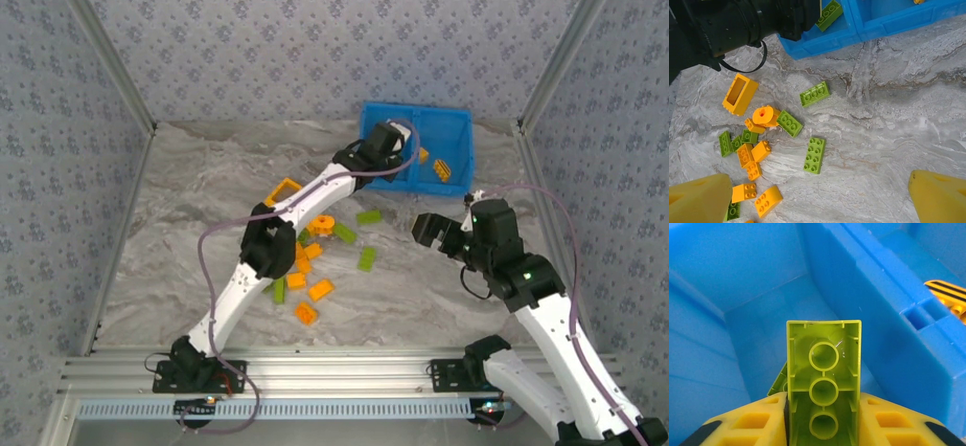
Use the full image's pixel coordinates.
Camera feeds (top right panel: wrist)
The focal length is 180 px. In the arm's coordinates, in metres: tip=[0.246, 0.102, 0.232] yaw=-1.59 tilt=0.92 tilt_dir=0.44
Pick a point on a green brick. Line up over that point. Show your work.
Green brick: pixel (829, 15)
Where the gripper would land: (893, 177)
Error right in the picture ≈ -0.074 m
Error up in the picture ≈ 0.332 m
Picture right, in the arm's axes = (cos(yaw), sin(yaw)) = (cos(-1.59), sin(-1.59)) = (-0.019, -1.000)
Picture up, in the arm's axes = (-sin(yaw), cos(yaw)) = (1.000, -0.019)
Move = error right · picture right + error up · picture up = -0.074 · (-0.019, -1.000) + 0.332 · (1.000, -0.019) = (0.333, 0.068) m
New position = tip + move = (0.246, 0.102) + (0.333, 0.068) = (0.579, 0.170) m
Length of the move = √(0.333² + 0.068²) = 0.340 m
Lined up before moving (within 0.02 m)? 0.340 ≥ 0.02, so no
